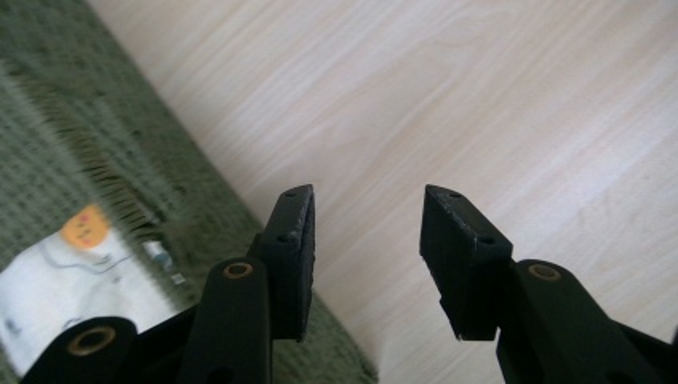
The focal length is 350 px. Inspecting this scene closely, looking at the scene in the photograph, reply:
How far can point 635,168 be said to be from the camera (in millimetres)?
222

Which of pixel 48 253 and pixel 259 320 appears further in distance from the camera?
pixel 48 253

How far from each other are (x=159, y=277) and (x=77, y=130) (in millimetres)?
73

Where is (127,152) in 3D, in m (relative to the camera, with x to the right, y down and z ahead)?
(-0.102, -0.019, 0.166)

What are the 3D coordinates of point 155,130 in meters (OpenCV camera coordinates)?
(-0.112, -0.038, 0.210)

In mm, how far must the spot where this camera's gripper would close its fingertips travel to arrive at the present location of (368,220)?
127

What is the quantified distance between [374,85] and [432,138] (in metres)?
0.053

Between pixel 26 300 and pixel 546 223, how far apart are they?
0.353 metres

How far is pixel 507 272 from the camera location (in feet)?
0.235

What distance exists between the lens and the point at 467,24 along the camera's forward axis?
0.758 ft

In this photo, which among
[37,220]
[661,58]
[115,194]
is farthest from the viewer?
[37,220]

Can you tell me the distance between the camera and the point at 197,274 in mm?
148

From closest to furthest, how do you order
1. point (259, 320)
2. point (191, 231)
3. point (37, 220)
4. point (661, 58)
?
point (259, 320), point (191, 231), point (661, 58), point (37, 220)

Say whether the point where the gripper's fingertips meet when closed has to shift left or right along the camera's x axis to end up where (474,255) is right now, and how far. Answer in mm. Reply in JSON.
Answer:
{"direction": "right", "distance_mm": 19}

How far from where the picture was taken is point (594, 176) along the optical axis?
22.4cm

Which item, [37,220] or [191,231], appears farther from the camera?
[37,220]

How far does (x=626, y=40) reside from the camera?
221 mm

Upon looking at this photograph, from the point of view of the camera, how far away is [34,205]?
0.857ft

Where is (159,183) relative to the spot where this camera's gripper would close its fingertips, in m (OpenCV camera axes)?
(-0.099, -0.012, 0.058)

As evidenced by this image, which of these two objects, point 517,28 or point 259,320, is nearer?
point 259,320

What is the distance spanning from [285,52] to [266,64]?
0.053 feet

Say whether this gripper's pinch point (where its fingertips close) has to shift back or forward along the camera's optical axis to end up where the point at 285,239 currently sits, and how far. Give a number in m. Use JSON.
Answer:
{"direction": "back", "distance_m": 0.038}

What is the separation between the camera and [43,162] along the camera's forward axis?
261 millimetres

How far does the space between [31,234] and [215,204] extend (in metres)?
0.170

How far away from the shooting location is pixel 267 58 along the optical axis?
246 millimetres

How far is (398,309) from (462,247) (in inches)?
6.86

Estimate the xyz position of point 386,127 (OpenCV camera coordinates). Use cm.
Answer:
(3.2, -4.4, 23.7)
